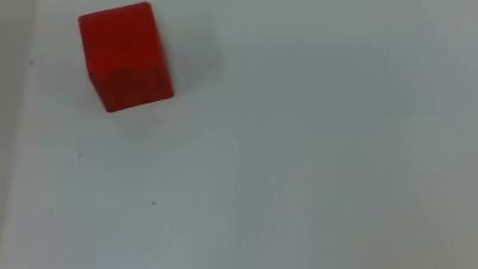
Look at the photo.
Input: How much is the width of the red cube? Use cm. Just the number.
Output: 5.0
